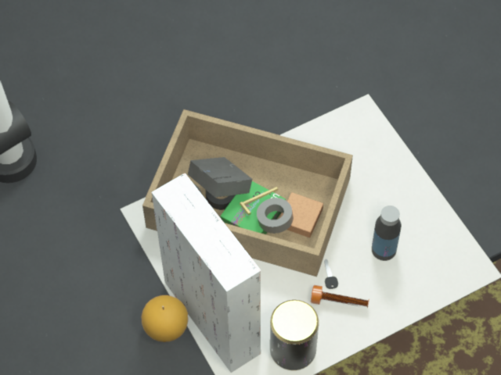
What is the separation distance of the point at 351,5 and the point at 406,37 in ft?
0.41

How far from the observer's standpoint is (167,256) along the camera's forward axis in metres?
1.94

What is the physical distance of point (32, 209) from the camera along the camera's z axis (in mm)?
2128

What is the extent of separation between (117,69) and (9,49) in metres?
0.21

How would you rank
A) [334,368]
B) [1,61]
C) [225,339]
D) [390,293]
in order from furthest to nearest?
[334,368], [1,61], [390,293], [225,339]

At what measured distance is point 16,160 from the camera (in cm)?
213.7

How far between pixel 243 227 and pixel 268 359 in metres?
0.23

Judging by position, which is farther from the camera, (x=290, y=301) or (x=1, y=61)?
(x=1, y=61)

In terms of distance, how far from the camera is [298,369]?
196.5 cm

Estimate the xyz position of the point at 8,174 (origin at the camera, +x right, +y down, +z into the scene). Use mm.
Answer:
(-412, -22, 2128)

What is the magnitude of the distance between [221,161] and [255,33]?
0.32 m

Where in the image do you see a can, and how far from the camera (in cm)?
(293, 334), 188.2 cm

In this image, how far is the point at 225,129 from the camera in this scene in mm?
2129

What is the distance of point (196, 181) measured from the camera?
6.855ft

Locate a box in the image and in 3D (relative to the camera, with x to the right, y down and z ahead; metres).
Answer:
(209, 272), at (-0.057, 0.119, 1.750)

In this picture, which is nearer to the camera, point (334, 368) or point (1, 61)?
point (1, 61)

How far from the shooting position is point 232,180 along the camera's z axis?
2059 mm

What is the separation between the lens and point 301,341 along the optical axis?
73.93 inches

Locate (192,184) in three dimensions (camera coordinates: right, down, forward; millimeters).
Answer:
(-84, -4, 1810)
